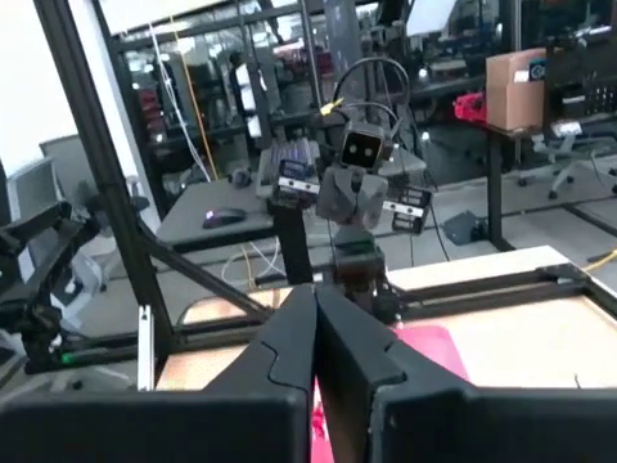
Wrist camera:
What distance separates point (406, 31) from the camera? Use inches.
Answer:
125.5
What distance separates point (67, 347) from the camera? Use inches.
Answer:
30.8
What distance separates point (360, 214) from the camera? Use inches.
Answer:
18.0
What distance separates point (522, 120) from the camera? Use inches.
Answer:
89.5
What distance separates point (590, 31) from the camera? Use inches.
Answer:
78.2
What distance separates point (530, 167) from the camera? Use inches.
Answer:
148.4
